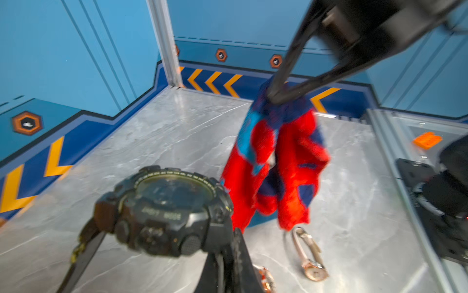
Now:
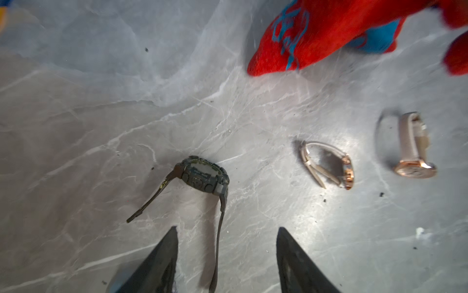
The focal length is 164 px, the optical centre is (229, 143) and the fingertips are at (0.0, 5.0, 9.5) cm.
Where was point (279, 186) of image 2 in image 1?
out of view
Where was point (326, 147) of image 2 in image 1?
[251, 264]
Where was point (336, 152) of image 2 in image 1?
[258, 267]
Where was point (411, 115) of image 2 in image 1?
[296, 229]
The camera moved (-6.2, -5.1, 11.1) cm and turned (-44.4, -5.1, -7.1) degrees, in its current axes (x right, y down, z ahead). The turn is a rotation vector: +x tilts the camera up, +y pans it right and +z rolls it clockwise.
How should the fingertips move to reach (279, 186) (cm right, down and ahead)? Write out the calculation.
Same point in image 1: out of view, so can't triangulate
Estimated depth ≈ 20.0 cm
Right of the camera ≈ 6.2 cm
Down from the camera ≈ 4.8 cm
From the fingertips = (right, down, depth) - fingertips = (6.2, 4.8, 20.0) - (0.0, 5.0, 9.5) = (6.2, -0.2, 10.5) cm
Would the fingertips close on that exact spot? no
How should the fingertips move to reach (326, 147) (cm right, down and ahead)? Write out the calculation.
Same point in image 1: (251, 264)
Lens distortion: small
With the camera's turn undone = (251, 264) rotated by (44.4, 5.1, 7.1) degrees = (256, 123)
Shift in x = 256 - 326 = -70 px
Pixels from centre = 256 - 229 = 27 px
Depth = (focal length * move right - pixels from centre * move ahead) / shift = (164 * (-6.2) - 27 * 11.1) / (-70) = (-1016.8 - 299.7) / (-70) = -1316.5 / (-70) = 18.8 cm
Right of the camera = (x - centre x) * depth / focal length = (326 - 229) * 18.8 / 164 = 11.1 cm
Down from the camera = (y - centre y) * depth / focal length = (147 - 143) * 18.8 / 164 = 0.5 cm
From the fingertips = (right, down, depth) - fingertips = (11.1, 0.5, 18.8) - (0.0, 5.0, 9.5) = (11.1, -4.5, 9.3) cm
Would the fingertips close on that exact spot? no
